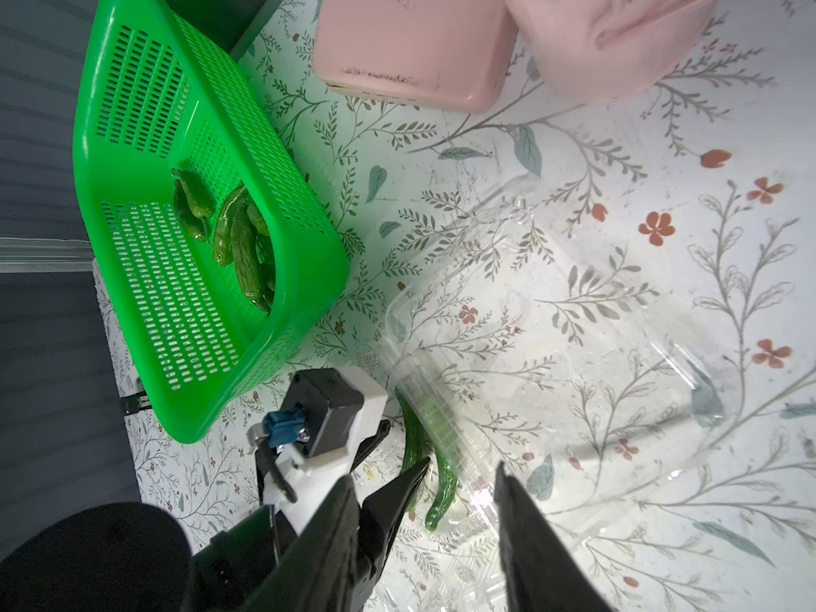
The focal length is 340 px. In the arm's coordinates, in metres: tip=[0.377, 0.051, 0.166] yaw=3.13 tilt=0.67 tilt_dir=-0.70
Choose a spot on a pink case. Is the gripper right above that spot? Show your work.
Pink case: pixel (413, 52)
Going straight down, the gripper lands at: (556, 370)
Error right in the image: about -0.090 m
Error up in the image: about 0.201 m
Image right, in the arm's axes = (cos(yaw), sin(yaw)) = (cos(3.13), sin(3.13)) = (-1.000, 0.012)
Image up, in the arm's axes = (-sin(yaw), cos(yaw)) = (-0.012, -1.000)
Move = error right * image right + error up * image up = -0.090 * (-1.000, 0.012) + 0.201 * (-0.012, -1.000) = (0.088, -0.202) m
Goal = tip + move = (0.377, 0.051) + (0.088, -0.202) = (0.465, -0.151) m
Distance to move = sqrt(0.088^2 + (-0.202)^2) = 0.220 m
Lined up (within 0.02 m)? 0.220 >= 0.02, so no
